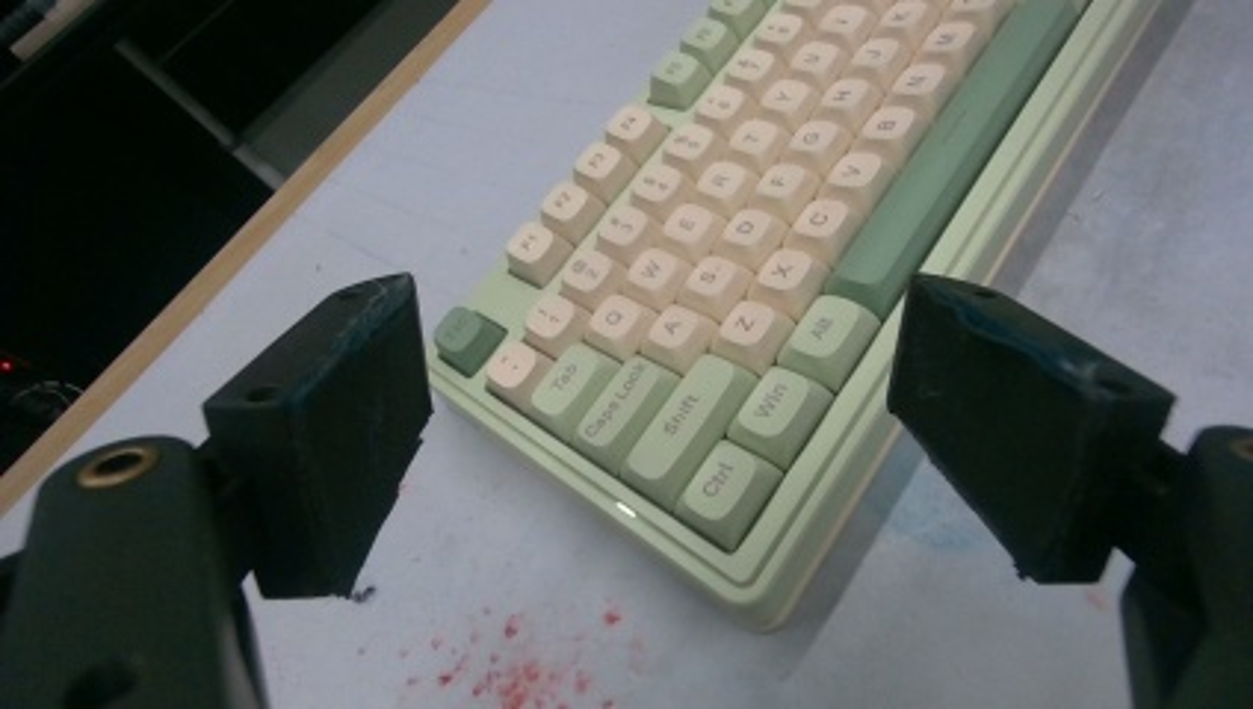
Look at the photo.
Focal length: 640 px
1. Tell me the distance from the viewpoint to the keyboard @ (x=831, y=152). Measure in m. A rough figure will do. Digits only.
0.19
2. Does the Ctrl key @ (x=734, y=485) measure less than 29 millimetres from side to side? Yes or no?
Yes.
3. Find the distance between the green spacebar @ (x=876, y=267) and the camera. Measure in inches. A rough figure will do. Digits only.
6
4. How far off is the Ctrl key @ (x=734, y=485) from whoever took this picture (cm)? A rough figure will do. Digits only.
15
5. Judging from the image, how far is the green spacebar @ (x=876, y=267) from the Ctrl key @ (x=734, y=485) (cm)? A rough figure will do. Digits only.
7
